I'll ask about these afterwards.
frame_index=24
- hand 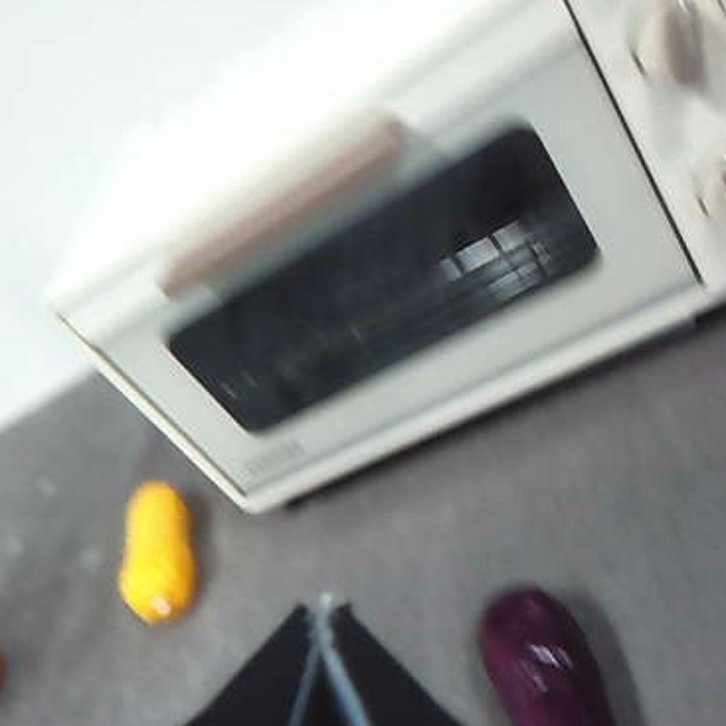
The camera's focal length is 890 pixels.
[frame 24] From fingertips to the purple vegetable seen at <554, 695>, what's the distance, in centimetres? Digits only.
23.1
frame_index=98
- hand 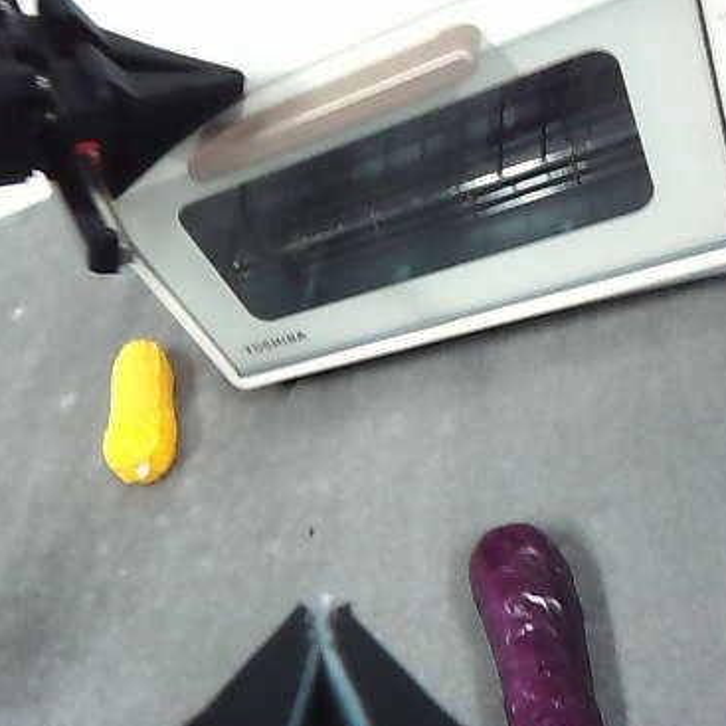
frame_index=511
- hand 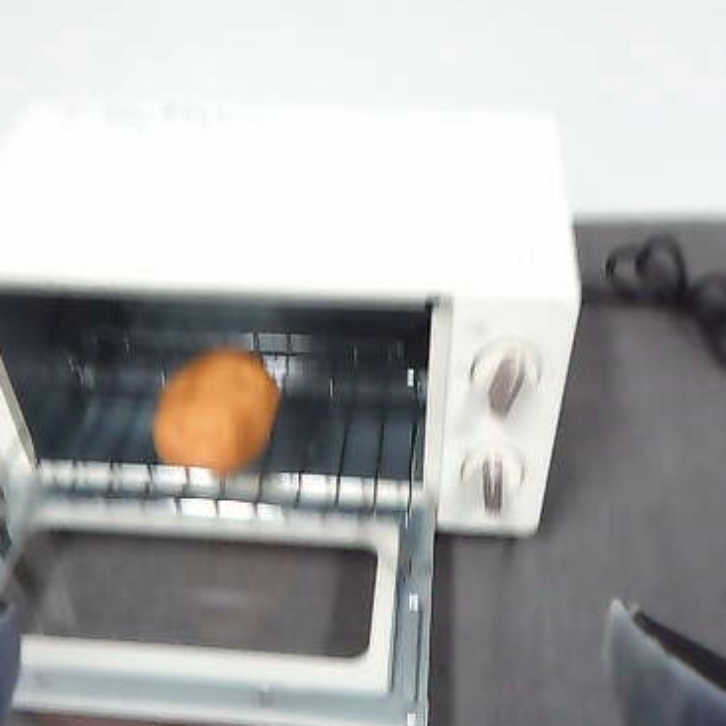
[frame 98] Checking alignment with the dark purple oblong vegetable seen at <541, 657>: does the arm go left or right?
right
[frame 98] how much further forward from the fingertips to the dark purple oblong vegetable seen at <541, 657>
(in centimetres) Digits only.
18.6
